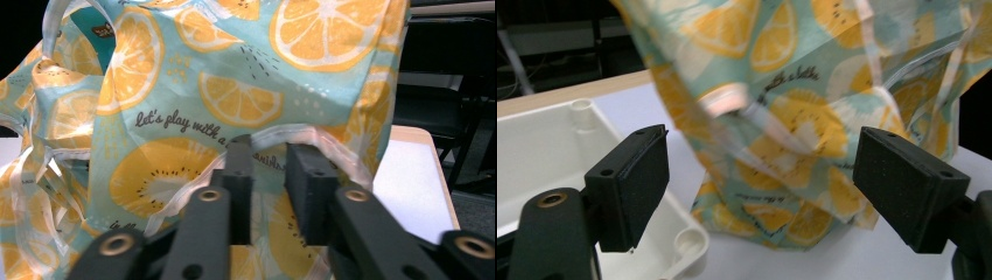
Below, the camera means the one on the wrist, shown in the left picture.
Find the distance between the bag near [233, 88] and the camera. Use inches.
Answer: 4.2 in
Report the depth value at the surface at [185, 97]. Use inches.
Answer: 4.2 in
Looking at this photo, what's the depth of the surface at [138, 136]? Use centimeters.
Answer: 10.3 cm
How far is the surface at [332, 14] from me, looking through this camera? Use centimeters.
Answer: 11.1 cm
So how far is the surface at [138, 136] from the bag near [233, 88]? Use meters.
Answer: 0.044 m
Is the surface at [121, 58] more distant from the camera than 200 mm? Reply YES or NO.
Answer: NO
